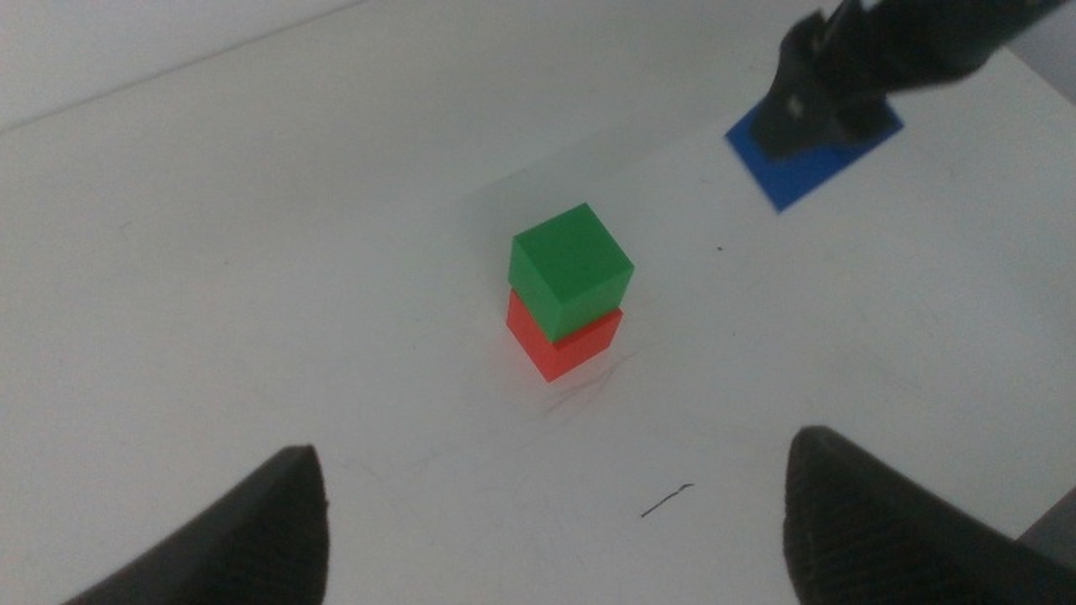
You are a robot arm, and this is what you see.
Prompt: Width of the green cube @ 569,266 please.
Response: 0.064 m

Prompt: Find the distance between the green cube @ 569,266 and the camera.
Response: 0.411 m

